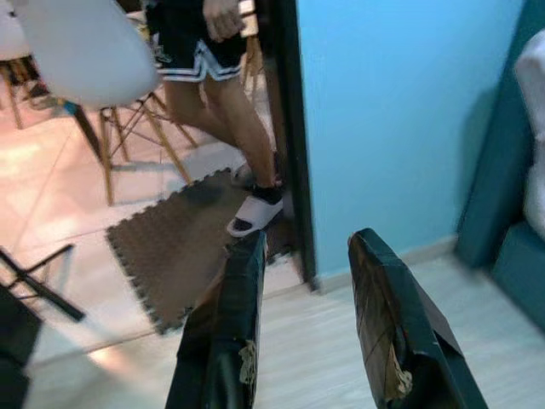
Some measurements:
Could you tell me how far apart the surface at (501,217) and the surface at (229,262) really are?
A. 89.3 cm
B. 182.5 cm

A.

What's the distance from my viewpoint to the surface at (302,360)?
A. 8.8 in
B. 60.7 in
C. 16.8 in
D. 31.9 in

D.

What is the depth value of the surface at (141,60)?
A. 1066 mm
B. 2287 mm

A.

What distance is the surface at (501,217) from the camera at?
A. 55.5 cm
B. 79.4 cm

B.

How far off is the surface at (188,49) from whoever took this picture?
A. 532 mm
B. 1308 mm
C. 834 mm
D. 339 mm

C.

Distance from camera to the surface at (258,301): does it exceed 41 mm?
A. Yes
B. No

A.

